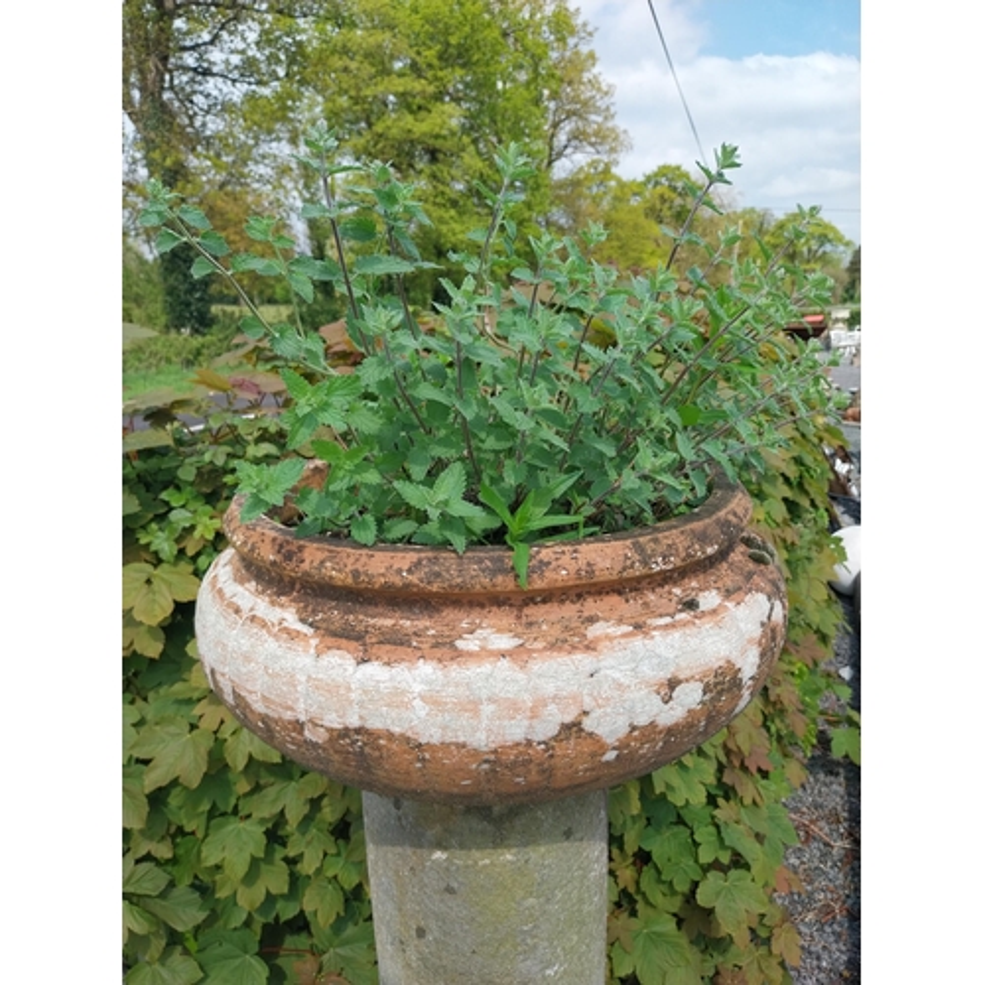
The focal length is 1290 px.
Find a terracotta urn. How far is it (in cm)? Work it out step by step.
Position in the image: (493, 655)
Edges: (205, 666), (781, 639)
Size in pixels = √((781 − 205)² + (666 − 639)²) = 577 px
Physical size ≈ 49.0 cm
Distance from the camera = focal length × physical size ÷ size in pixels = 1290 × 49.0 ÷ 577 = 109.5 cm
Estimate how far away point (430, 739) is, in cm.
107.5
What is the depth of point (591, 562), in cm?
109.2
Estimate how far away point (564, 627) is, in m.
1.090
